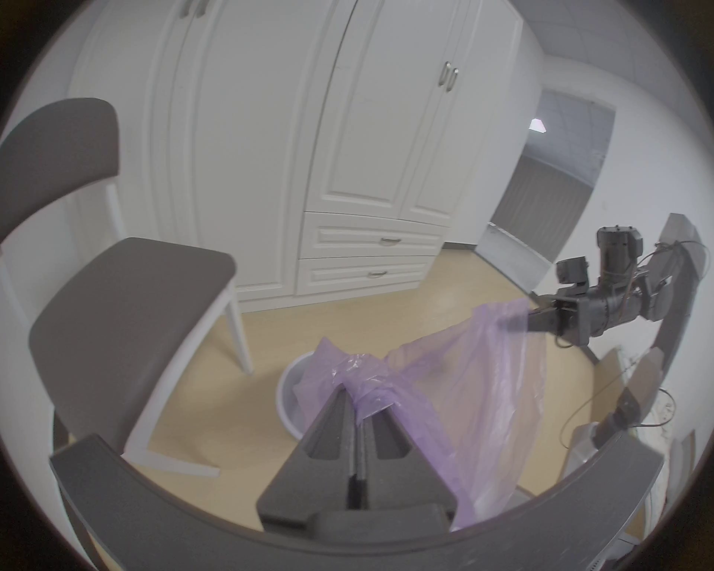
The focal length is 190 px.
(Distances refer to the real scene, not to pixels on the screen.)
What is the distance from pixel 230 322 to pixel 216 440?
0.359m

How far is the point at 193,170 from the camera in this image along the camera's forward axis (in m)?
0.359

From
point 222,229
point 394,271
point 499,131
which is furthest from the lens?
point 499,131

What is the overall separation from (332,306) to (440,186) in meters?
0.755

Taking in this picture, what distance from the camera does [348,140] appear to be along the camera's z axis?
49.7 centimetres

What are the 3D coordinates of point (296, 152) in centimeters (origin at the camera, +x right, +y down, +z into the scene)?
(-17.0, -37.6, 46.3)

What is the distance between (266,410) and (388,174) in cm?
88.5

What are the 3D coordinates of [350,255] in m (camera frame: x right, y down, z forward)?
(-0.028, -0.131, 0.800)

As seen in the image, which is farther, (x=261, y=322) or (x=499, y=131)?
(x=499, y=131)

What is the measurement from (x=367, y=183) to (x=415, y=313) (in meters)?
0.723

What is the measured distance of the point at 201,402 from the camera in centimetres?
43.5

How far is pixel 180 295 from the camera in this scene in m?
0.223

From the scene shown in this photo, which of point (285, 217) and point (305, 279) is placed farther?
point (305, 279)

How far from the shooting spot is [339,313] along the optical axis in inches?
35.79

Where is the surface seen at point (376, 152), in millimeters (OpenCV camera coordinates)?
(64, -442, 557)

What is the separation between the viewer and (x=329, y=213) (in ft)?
2.091

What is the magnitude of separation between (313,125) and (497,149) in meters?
2.066

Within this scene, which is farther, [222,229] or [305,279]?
[305,279]

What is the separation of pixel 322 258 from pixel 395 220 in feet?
1.122

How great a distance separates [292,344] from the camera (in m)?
0.709

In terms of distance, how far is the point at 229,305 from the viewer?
37.5 centimetres

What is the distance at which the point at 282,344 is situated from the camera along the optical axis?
0.696 metres

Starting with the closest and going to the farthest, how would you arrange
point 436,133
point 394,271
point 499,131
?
point 436,133, point 394,271, point 499,131
